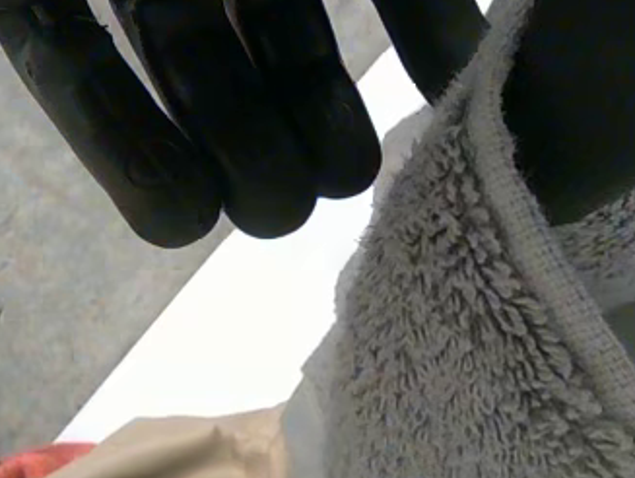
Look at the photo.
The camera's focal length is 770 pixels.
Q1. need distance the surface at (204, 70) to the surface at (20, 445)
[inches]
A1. 21.0 in

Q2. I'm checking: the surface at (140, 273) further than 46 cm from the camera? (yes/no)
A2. Yes

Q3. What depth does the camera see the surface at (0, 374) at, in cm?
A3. 57.9 cm

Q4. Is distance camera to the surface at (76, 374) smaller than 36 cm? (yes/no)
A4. No

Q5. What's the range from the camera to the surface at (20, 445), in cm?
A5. 58.1 cm

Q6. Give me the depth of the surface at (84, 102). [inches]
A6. 4.7 in

